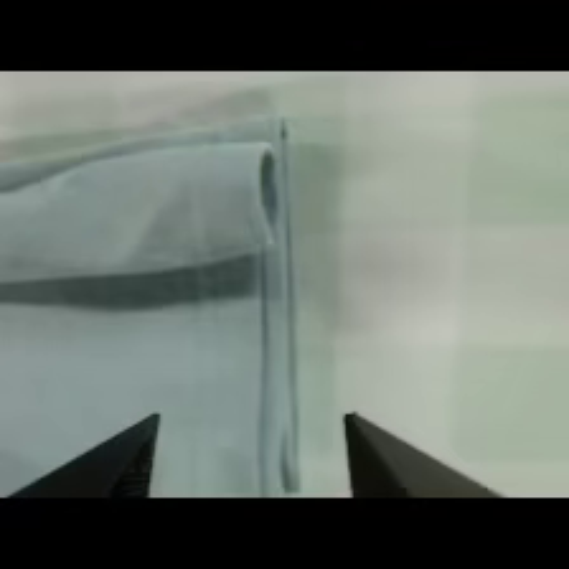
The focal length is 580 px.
dist the surface at x=181, y=227 to the surface at x=334, y=133:
6.1 cm.
the surface at x=260, y=181 depth:
19.9 cm.
the surface at x=181, y=227 distance from viewpoint:
20.4 cm.
the surface at x=461, y=334 range from camera:
19.4 cm.
Euclidean distance the surface at x=461, y=334 to the surface at x=539, y=303:
2.6 cm.
d(the surface at x=499, y=473, the surface at x=260, y=181):
12.8 cm.
